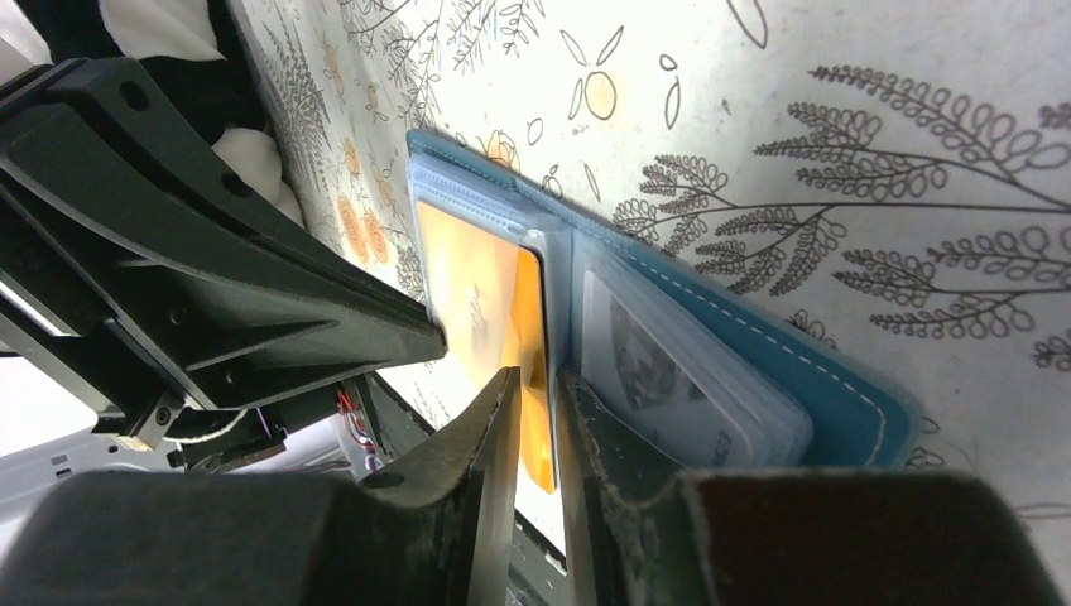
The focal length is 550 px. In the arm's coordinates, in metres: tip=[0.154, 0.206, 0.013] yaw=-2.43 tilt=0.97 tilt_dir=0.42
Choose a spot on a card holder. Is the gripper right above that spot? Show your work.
Card holder: pixel (758, 331)
Spot straight below the gripper: (537, 376)
Error right in the picture ≈ 0.051 m
Error up in the picture ≈ 0.044 m
Picture right, in the arm's axes = (cos(yaw), sin(yaw)) = (cos(-2.43), sin(-2.43)) = (-0.757, -0.653)
Picture up, in the arm's axes = (-sin(yaw), cos(yaw)) = (0.653, -0.757)
Move = error right × picture right + error up × picture up = 0.051 × (-0.757, -0.653) + 0.044 × (0.653, -0.757) = (-0.010, -0.067) m
Target = tip + move = (0.154, 0.206) + (-0.010, -0.067) = (0.144, 0.139) m
Length of the move = √((-0.010)² + (-0.067)²) = 0.068 m
Lined up (within 0.02 m)? 0.068 ≥ 0.02, so no
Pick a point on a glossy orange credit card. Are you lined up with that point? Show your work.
Glossy orange credit card: pixel (486, 303)
Spot straight below the gripper: (537, 376)
Error right in the picture ≈ -0.021 m
Error up in the picture ≈ 0.014 m
Picture right, in the arm's axes = (cos(yaw), sin(yaw)) = (cos(-2.43), sin(-2.43)) = (-0.757, -0.653)
Picture up, in the arm's axes = (-sin(yaw), cos(yaw)) = (0.653, -0.757)
Move = error right × picture right + error up × picture up = -0.021 × (-0.757, -0.653) + 0.014 × (0.653, -0.757) = (0.025, 0.003) m
Target = tip + move = (0.154, 0.206) + (0.025, 0.003) = (0.179, 0.209) m
Length of the move = √(0.025² + 0.003²) = 0.025 m
Lined up (within 0.02 m)? 0.025 ≥ 0.02, so no
